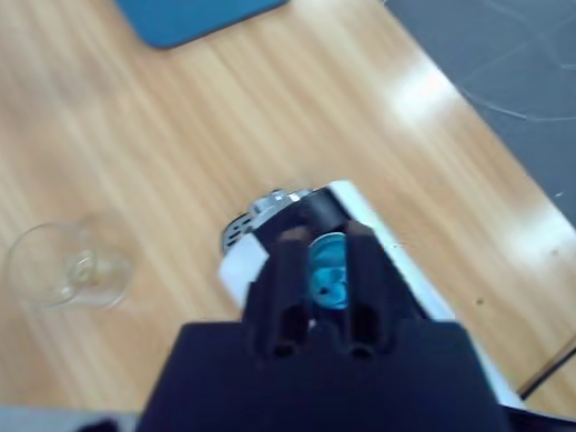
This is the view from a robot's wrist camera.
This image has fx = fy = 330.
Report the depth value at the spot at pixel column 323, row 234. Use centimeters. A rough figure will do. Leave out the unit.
17
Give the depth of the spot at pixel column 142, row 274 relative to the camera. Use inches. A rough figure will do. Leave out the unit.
15
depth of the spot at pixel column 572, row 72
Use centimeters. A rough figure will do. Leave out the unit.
154
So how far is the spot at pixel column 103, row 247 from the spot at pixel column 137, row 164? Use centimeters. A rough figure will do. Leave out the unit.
10
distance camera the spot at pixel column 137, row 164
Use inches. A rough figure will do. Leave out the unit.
16
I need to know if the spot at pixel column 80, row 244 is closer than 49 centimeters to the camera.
yes
